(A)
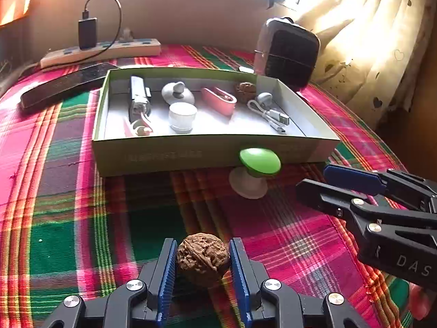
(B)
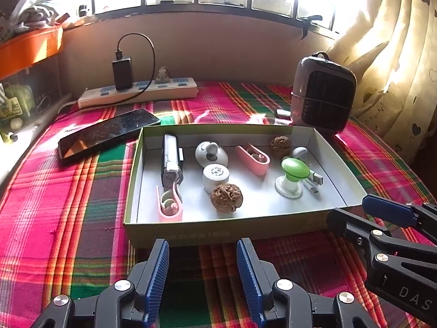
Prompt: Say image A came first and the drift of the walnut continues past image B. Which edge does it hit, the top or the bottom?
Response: the top

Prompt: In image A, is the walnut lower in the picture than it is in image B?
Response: yes

